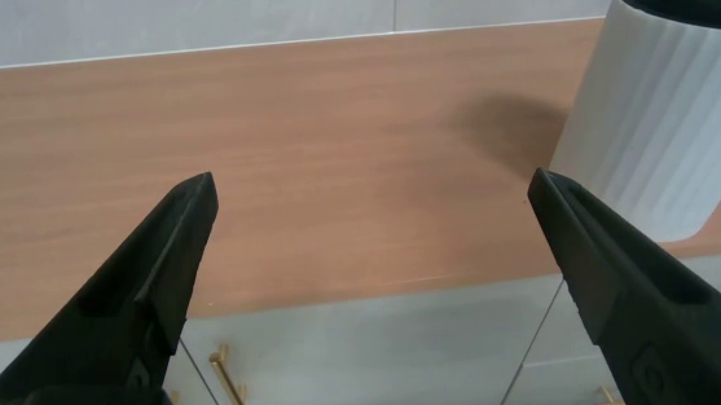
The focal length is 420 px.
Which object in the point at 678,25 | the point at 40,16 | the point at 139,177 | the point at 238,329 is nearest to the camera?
the point at 678,25

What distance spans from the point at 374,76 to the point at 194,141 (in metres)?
0.302

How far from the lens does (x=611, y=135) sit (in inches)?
14.25

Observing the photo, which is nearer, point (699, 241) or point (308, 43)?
point (699, 241)

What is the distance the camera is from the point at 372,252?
1.353ft

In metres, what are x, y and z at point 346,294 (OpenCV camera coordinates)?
(-0.013, 0.082, 0.379)

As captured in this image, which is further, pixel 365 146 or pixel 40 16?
pixel 40 16

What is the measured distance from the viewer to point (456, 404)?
0.642 m

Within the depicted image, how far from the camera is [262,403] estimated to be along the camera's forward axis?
50.4 centimetres

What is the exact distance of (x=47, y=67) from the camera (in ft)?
2.424

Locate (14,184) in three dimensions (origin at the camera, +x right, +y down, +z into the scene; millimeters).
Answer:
(-427, -22, 496)

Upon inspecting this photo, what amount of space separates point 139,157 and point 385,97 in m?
0.353

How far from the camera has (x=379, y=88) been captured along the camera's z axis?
0.654 meters

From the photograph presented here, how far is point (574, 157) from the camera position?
41.5 centimetres

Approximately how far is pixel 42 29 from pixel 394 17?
2.085 feet

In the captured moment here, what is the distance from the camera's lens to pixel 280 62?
72.6cm

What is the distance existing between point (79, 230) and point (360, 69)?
47.6cm
